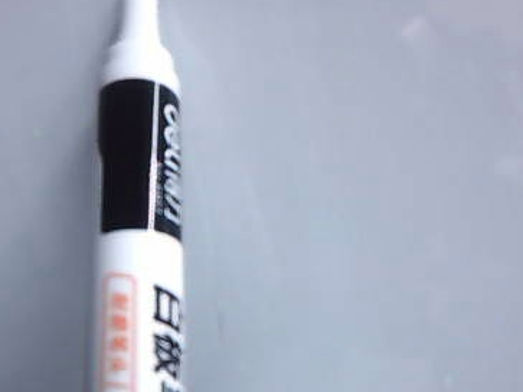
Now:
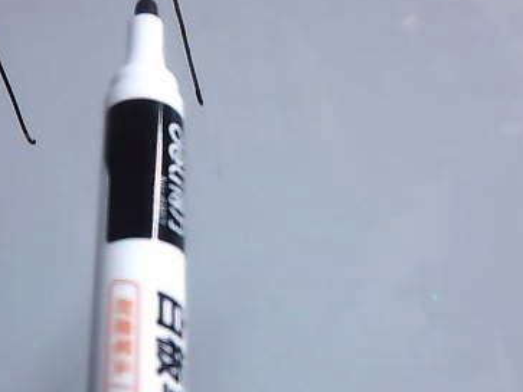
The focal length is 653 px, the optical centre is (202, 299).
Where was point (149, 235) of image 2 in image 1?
moved
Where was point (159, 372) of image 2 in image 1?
moved
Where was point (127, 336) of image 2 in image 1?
moved
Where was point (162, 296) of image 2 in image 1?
moved
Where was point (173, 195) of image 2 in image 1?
moved
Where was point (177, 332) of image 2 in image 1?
moved
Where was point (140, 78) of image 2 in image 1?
moved
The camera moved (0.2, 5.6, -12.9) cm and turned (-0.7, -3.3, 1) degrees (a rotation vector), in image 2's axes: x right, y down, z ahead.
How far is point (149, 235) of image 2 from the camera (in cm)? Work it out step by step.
In image 1: it moved, so can't triangulate
Depth ≈ 9.4 cm
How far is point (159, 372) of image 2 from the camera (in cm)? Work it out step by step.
In image 1: it moved, so can't triangulate
Depth ≈ 8.8 cm
